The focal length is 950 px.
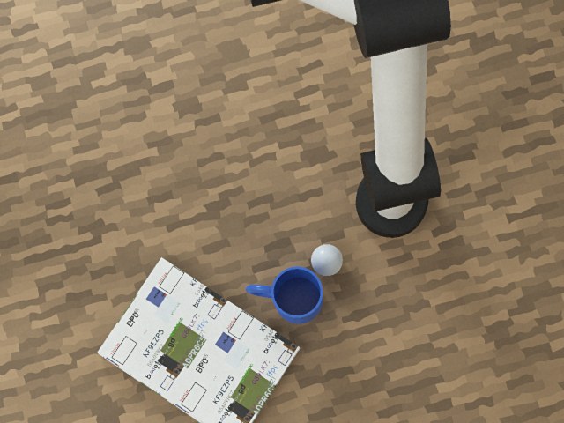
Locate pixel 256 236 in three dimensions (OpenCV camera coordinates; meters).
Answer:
(-0.036, 0.035, 1.327)

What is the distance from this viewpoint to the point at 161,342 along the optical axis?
4.205 ft

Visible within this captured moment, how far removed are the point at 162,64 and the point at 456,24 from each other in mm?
429

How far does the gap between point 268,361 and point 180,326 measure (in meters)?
0.13

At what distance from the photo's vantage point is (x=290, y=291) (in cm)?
130.5

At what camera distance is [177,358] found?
4.188 feet

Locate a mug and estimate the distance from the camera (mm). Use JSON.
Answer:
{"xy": [293, 294], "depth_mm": 1304}

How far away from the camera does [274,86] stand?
4.495 ft

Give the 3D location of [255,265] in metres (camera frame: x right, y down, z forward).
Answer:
(-0.037, 0.075, 1.318)

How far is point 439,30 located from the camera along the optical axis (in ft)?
2.92

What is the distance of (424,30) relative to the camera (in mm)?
886

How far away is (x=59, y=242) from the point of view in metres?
1.34

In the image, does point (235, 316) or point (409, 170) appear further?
point (235, 316)

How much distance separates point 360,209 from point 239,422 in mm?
327

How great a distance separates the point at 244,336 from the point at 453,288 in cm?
29.1

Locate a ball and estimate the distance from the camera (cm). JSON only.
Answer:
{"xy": [326, 260], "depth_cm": 127.3}

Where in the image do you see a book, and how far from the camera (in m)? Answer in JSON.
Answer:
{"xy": [197, 349], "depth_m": 1.278}

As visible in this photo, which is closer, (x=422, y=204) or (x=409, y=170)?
(x=409, y=170)

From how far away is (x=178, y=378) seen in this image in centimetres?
127.1
